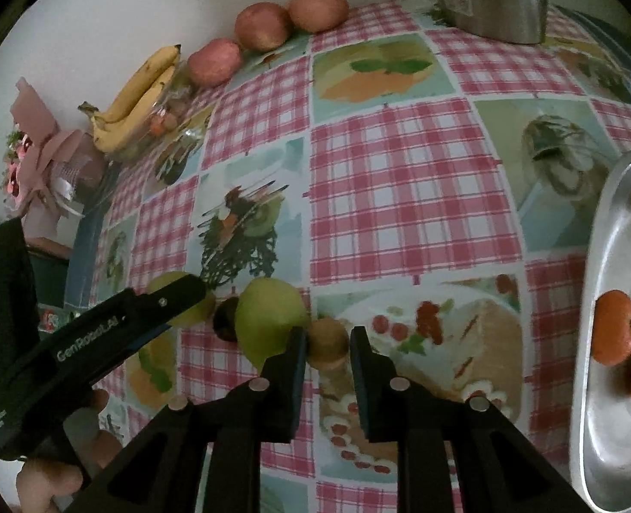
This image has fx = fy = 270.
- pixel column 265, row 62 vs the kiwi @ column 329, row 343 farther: Pixel column 265, row 62.
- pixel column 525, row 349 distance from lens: 9.7 cm.
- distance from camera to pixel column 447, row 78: 15.5 cm.
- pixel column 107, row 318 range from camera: 8.8 cm.
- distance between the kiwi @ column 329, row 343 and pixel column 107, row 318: 10.5 cm.
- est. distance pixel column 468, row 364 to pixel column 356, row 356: 6.4 cm.
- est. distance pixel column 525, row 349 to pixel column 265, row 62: 38.4 cm.
